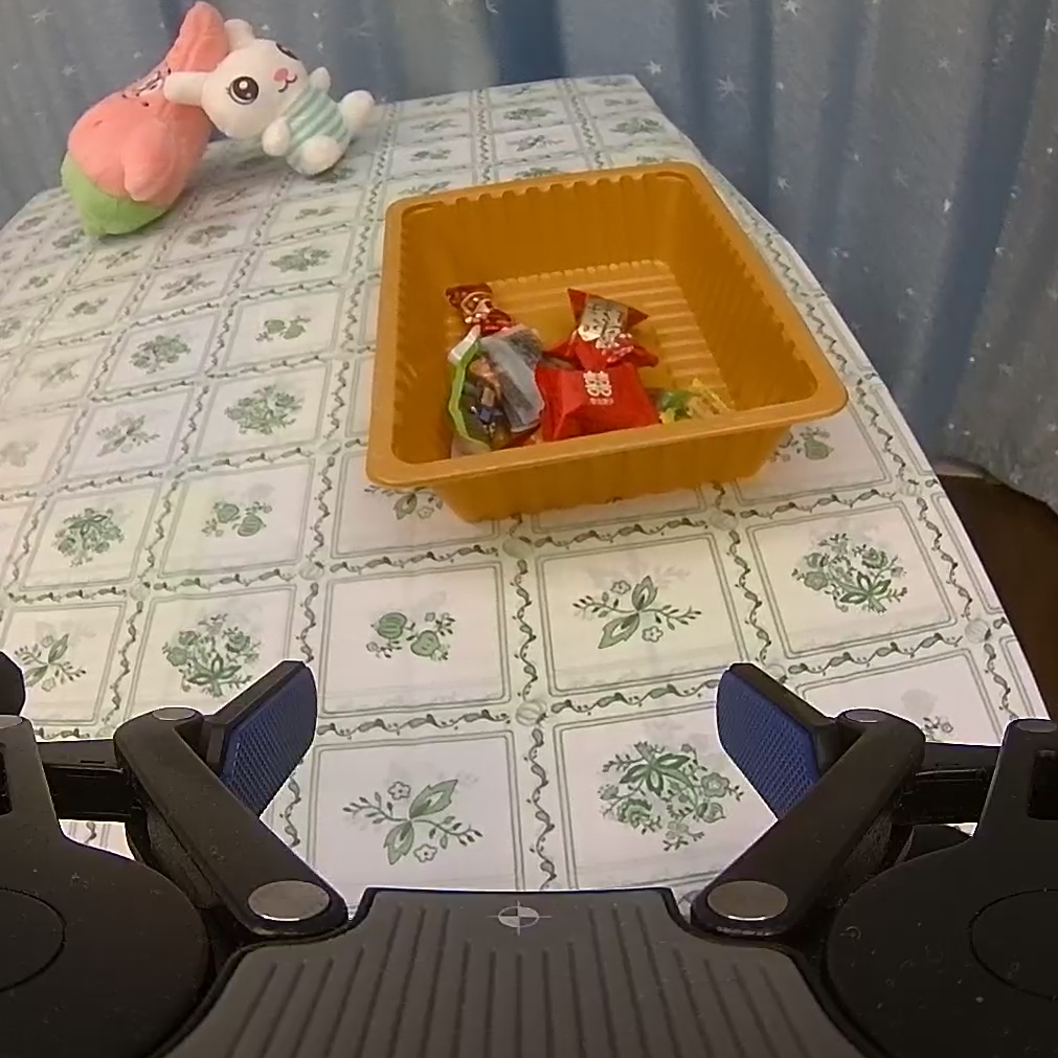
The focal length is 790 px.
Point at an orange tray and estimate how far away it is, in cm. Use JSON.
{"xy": [650, 238], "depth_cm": 52.4}
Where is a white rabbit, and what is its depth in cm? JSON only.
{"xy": [260, 91], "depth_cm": 63.9}
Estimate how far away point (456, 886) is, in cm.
26.7
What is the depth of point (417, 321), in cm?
43.9
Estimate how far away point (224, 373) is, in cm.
50.6
